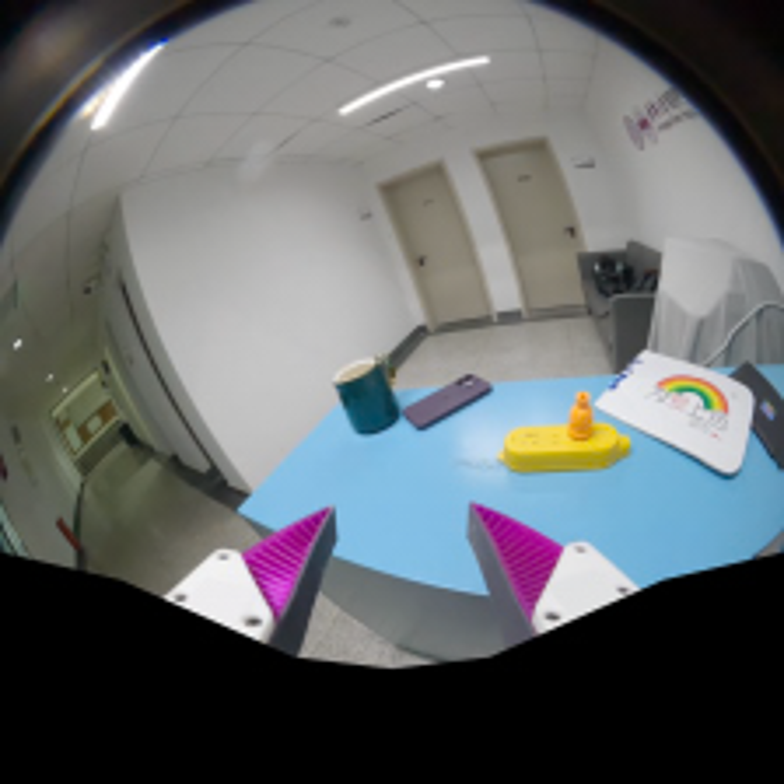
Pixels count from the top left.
[request] How wide does the dark teal cup measure? Answer in centimeters.
[reply] 9.3 cm
[request] distance the yellow toy boat @ (561, 442) and the light blue table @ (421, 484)
Answer in centimeters.
[reply] 19.3 cm
[request] How long is the dark teal cup please? Answer in centimeters.
[reply] 13.4 cm
